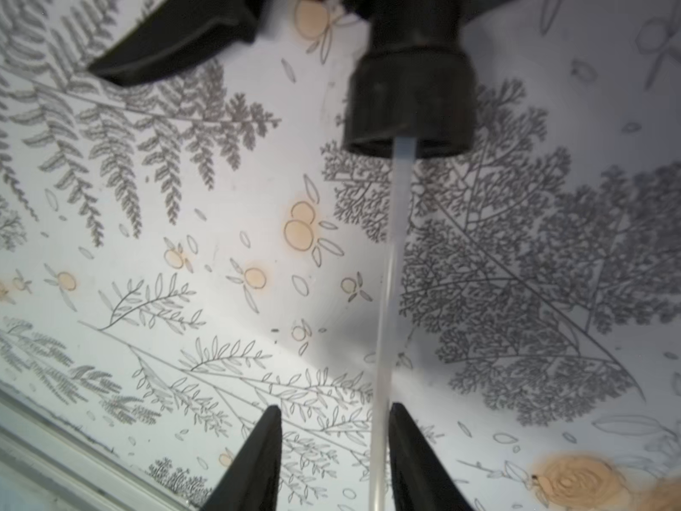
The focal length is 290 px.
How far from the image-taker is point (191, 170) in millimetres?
96

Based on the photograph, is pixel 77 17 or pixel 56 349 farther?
pixel 56 349

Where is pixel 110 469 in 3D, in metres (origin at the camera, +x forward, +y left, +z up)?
(0.162, 0.134, -0.117)

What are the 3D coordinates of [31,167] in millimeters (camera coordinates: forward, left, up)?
(106, 118, 31)

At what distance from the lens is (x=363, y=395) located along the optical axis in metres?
0.11

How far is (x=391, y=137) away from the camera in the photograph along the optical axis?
2.65 inches

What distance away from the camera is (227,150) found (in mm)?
92

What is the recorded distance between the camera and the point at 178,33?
0.07m

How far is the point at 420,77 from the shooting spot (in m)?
0.06

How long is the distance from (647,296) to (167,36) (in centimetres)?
15.2

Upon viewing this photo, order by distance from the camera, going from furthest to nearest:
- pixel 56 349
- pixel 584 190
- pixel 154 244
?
1. pixel 56 349
2. pixel 154 244
3. pixel 584 190

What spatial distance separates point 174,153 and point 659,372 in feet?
0.56

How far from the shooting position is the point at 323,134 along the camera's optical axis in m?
0.09

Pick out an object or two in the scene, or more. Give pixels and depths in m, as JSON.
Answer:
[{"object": "black spray nozzle", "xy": [409, 88], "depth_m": 0.063}]

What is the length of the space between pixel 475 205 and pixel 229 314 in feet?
0.31

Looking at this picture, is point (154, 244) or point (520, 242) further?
point (154, 244)

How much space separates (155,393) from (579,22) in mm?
196

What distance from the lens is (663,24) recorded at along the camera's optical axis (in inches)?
2.68
